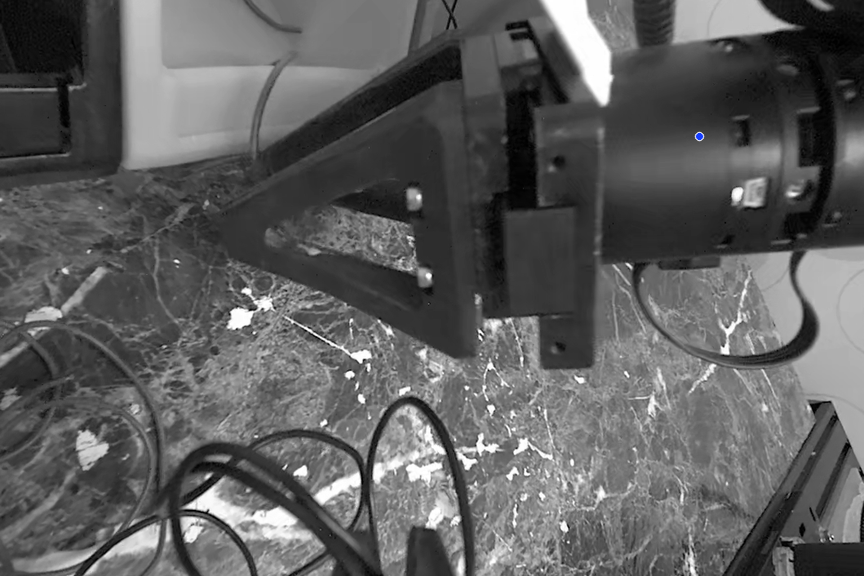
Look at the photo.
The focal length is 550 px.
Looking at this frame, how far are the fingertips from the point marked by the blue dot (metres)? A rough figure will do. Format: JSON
{"estimate_m": 0.11}
